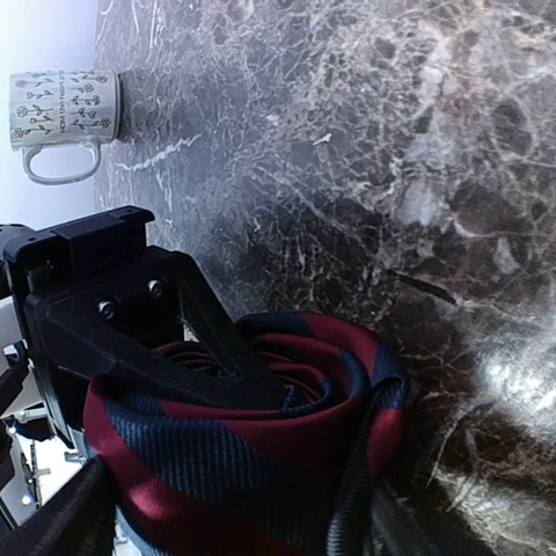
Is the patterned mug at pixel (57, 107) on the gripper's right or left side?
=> Left, that's it.
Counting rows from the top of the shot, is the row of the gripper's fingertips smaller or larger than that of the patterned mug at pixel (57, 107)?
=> The row number is larger for the gripper's fingertips.
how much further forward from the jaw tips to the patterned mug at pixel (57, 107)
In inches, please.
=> Approx. 12.7 inches.
